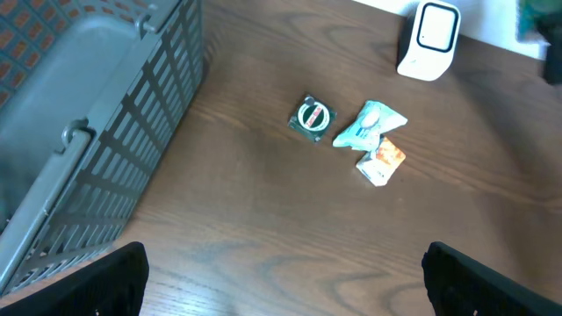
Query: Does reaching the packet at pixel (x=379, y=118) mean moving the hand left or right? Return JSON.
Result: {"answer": "right"}
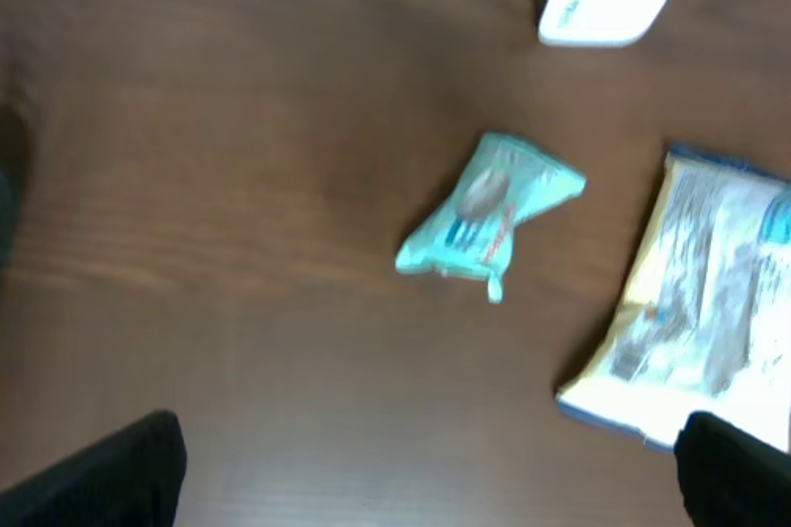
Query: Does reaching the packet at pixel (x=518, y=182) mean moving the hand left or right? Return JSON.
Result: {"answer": "right"}
